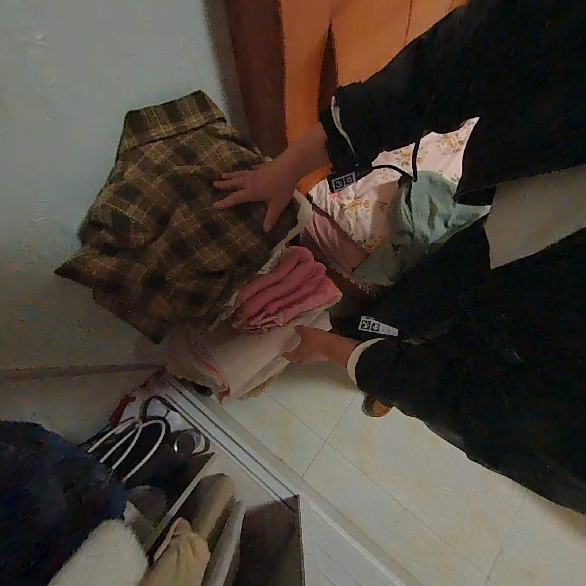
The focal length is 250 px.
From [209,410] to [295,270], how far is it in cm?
83.8

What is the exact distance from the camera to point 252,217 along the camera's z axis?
44.0 cm

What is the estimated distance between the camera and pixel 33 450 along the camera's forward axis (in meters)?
0.525

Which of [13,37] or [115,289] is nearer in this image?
[13,37]

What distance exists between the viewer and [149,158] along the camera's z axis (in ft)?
1.394

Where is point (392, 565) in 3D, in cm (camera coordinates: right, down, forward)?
(37.3, 102.8, 93.4)

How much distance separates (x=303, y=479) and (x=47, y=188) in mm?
1247

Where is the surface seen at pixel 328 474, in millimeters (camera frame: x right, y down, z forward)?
(161, 813, 1108)

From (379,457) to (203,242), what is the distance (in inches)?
51.30

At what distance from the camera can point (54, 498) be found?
491mm

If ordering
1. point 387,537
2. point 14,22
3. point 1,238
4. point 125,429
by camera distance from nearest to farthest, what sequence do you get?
1. point 14,22
2. point 1,238
3. point 125,429
4. point 387,537

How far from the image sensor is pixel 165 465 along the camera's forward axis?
2.857ft

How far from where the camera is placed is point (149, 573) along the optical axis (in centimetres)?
41.0

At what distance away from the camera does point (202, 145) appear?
461mm

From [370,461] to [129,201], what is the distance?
138.5 centimetres

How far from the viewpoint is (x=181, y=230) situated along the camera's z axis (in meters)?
0.415

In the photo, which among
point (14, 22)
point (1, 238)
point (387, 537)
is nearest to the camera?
point (14, 22)

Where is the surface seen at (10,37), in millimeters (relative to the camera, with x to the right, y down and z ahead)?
(-306, -276, 268)

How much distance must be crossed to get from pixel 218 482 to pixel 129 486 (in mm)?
290

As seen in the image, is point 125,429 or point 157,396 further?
point 157,396

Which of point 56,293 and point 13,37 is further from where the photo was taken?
point 56,293

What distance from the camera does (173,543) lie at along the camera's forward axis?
1.473 ft

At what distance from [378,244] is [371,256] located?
0.143 ft
